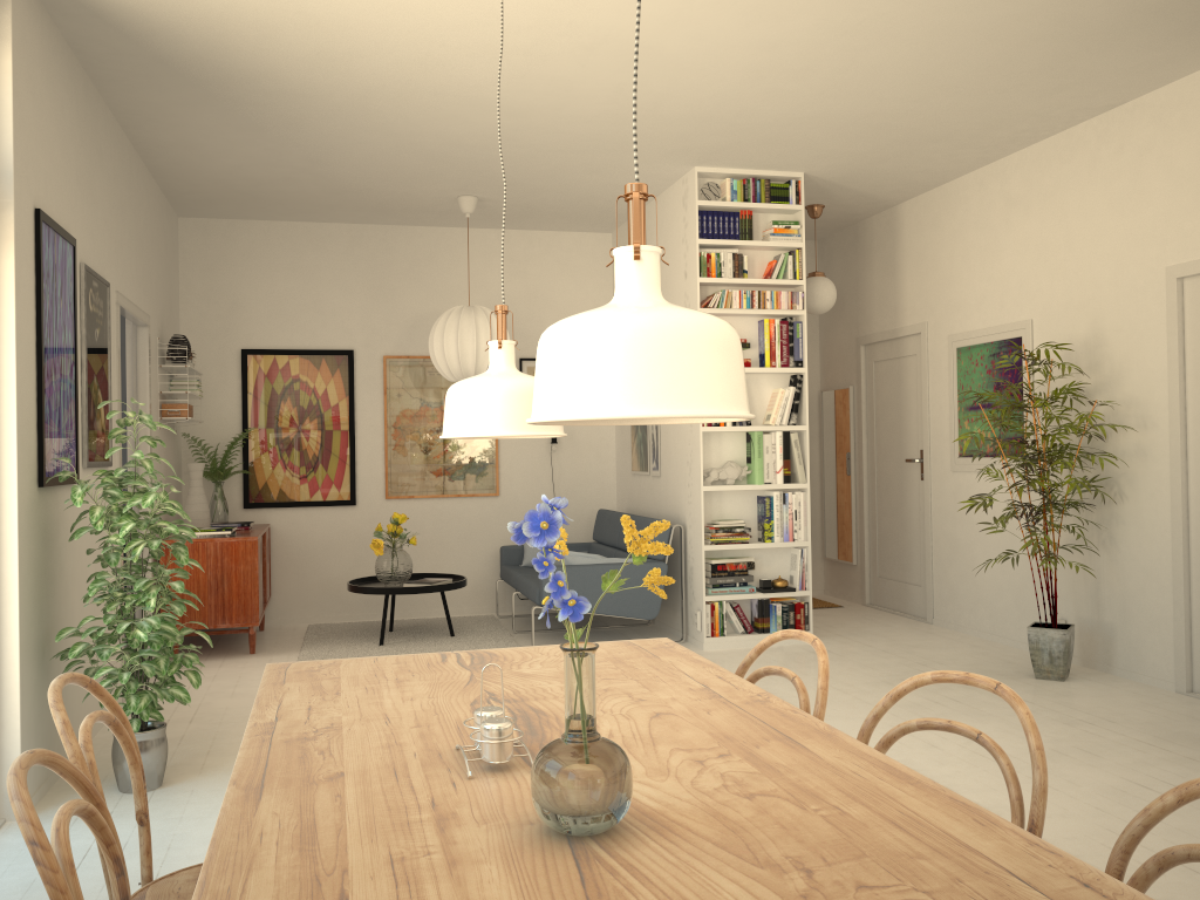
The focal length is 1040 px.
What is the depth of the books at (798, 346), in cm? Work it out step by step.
Opposite edges: (798, 320), (798, 367)
Physical span ~ 29.0 cm
Span in the image = 367 - 320 = 47 px
Depth = focal length * physical span / span in the image = 1040 * 29.0 / 47 = 641.7 cm
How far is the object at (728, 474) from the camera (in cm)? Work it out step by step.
Opposite edges: (704, 473), (747, 472)
Physical span ~ 26.1 cm
Span in the image = sqrt((747 - 704)**2 + (473 - 472)**2) = 43 px
Depth = focal length * physical span / span in the image = 1040 * 26.1 / 43 = 631.3 cm
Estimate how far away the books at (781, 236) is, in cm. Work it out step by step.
Opposite edges: (761, 236), (801, 237)
Physical span ~ 24.6 cm
Span in the image = sqrt((801 - 761)**2 + (237 - 236)**2) = 40 px
Depth = focal length * physical span / span in the image = 1040 * 24.6 / 40 = 639.6 cm
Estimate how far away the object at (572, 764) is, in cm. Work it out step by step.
Opposite edges: (623, 515), (569, 834)
Physical span ~ 37.5 cm
Span in the image = sqrt((623 - 569)**2 + (834 - 515)**2) = 324 px
Depth = focal length * physical span / span in the image = 1040 * 37.5 / 324 = 120.4 cm
